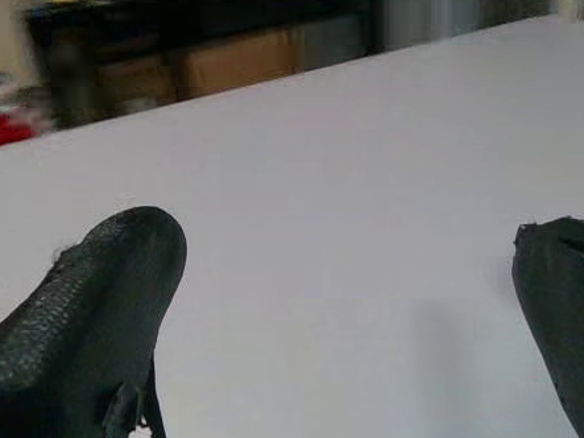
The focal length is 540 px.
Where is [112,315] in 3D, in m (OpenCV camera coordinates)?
(-0.023, 0.013, 0.072)

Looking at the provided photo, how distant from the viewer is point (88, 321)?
0.220 ft

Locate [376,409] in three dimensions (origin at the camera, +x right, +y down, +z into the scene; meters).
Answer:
(0.039, 0.089, 0.255)

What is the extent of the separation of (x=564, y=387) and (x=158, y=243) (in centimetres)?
6.9

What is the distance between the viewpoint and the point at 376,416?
0.827 feet

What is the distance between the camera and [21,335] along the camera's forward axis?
0.06m

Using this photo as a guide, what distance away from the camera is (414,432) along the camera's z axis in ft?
0.79

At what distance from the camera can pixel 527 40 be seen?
2.811 feet

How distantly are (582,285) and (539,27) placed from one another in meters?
0.95

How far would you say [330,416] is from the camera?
257mm

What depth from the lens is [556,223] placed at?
90 mm

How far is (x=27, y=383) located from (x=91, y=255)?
2.3 centimetres

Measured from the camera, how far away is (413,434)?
240 millimetres

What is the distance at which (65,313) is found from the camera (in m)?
0.07

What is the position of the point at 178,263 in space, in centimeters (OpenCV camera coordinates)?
(-2.2, 0.8, 10.4)
